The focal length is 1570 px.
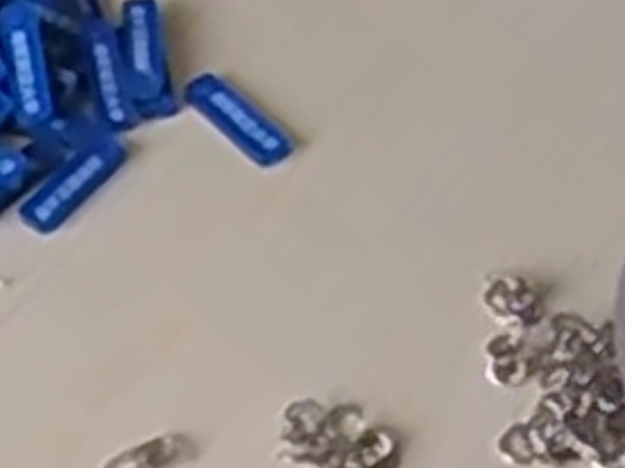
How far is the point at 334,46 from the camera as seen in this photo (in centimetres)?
37.5

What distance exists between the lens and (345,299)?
13.25 inches

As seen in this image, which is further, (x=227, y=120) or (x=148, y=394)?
(x=227, y=120)

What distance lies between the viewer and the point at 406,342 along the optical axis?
1.079 ft

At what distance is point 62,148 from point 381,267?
7.7 cm

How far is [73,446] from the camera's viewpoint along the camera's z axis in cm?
31.4

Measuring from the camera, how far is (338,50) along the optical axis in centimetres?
37.4

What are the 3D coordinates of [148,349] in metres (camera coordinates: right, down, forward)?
(-0.034, 0.024, 0.329)

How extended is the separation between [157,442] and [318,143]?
0.08 m

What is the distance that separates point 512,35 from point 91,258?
11.2cm

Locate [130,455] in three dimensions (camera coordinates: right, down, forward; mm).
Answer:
(-36, 44, 313)

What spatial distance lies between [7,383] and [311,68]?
107 millimetres

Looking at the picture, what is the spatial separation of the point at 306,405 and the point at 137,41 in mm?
103

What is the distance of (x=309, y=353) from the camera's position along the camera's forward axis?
32.8cm

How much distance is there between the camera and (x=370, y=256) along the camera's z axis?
13.47 inches

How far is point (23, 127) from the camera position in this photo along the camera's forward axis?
13.98 inches

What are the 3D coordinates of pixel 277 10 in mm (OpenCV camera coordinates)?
(-8, -55, 383)

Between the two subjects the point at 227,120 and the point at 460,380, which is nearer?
the point at 460,380

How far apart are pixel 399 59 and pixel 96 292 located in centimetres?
9.1

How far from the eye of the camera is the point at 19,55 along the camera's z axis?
35.9 centimetres
